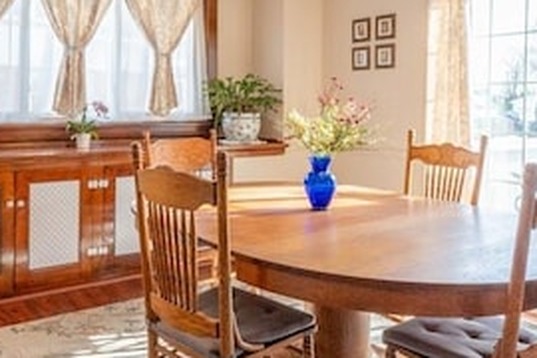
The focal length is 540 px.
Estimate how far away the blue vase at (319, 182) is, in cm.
224.6
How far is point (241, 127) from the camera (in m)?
4.422
